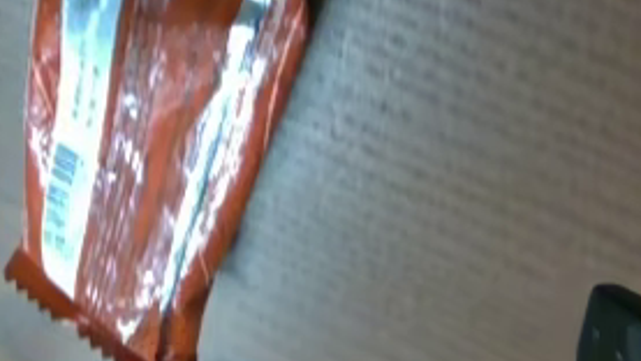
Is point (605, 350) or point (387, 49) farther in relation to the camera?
point (387, 49)

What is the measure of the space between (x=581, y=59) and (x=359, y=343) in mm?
89

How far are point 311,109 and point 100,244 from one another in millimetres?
46

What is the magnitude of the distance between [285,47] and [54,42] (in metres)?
0.036

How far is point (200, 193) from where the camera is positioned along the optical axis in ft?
0.396

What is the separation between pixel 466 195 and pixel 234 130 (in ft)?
0.160

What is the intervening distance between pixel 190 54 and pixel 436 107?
45mm

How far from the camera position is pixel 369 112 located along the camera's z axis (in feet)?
0.430

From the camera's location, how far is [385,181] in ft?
0.465

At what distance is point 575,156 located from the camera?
12.9cm

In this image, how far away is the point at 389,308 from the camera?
6.66 inches

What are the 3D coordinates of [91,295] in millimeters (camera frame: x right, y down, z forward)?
(-46, 23, 150)

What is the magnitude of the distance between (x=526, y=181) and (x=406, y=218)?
2.4cm

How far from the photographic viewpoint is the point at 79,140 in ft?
0.390

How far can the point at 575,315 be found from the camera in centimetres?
15.7

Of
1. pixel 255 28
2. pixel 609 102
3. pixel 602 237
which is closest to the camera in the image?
pixel 255 28

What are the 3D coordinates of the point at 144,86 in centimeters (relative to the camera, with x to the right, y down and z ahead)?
(-2.6, -1.4, 10.7)

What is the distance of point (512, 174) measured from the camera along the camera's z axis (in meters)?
0.134

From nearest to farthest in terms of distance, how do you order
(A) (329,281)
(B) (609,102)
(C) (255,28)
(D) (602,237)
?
(C) (255,28) < (B) (609,102) < (D) (602,237) < (A) (329,281)

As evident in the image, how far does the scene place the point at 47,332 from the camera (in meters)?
0.215

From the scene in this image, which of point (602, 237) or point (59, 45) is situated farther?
point (602, 237)

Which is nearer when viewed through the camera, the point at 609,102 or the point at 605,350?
the point at 605,350

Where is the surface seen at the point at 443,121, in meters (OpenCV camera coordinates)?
(0.020, -0.010, 0.129)
